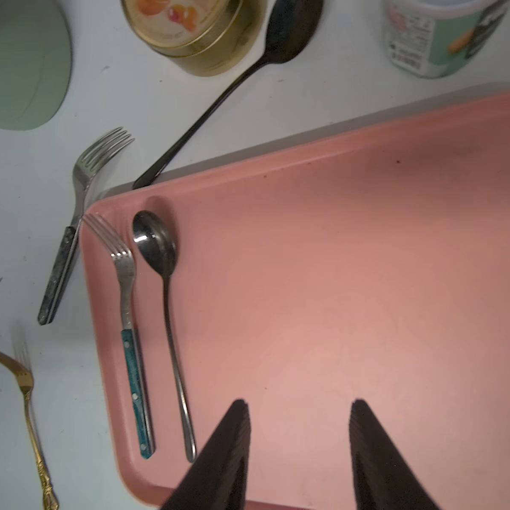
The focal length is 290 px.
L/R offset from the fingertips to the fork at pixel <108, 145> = left by 17.7 centimetres
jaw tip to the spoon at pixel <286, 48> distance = 21.4 centimetres
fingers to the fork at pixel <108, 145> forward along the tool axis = 21.3 centimetres
